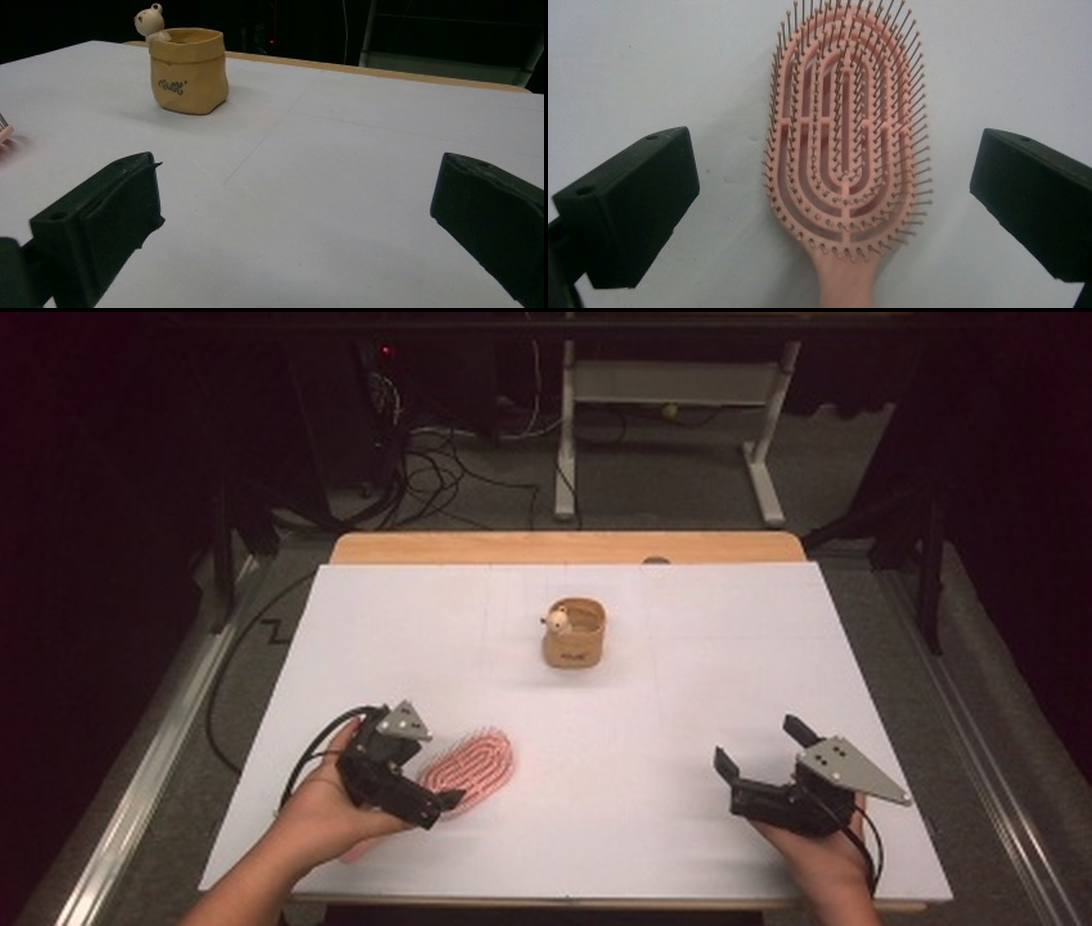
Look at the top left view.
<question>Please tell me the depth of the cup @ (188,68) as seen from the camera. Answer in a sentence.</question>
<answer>The cup @ (188,68) is at a depth of 0.276 meters.</answer>
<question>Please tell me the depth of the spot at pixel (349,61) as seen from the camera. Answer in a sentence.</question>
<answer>The spot at pixel (349,61) is at a depth of 1.644 meters.</answer>
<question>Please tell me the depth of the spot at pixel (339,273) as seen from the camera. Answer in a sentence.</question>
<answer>The spot at pixel (339,273) is at a depth of 0.152 meters.</answer>
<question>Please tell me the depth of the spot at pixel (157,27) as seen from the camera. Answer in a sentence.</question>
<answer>The spot at pixel (157,27) is at a depth of 0.272 meters.</answer>
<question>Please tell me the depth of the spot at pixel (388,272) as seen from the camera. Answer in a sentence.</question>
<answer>The spot at pixel (388,272) is at a depth of 0.152 meters.</answer>
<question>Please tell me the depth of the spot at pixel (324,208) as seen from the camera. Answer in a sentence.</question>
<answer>The spot at pixel (324,208) is at a depth of 0.192 meters.</answer>
